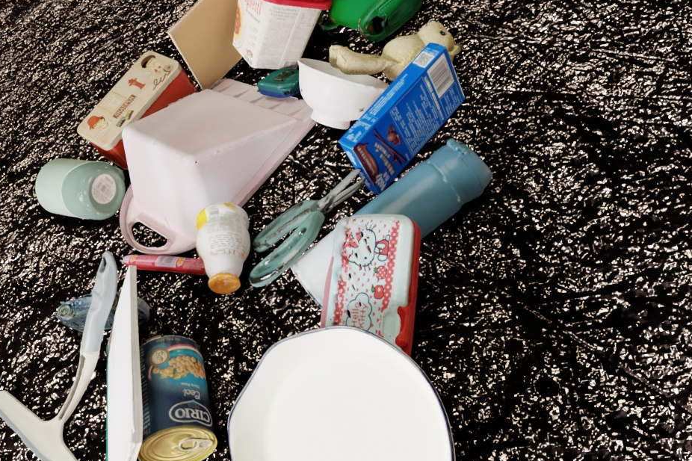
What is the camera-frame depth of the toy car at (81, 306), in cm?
82.7
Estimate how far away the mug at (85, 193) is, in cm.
98.2
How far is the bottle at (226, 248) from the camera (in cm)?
78.9
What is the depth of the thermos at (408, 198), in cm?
69.5
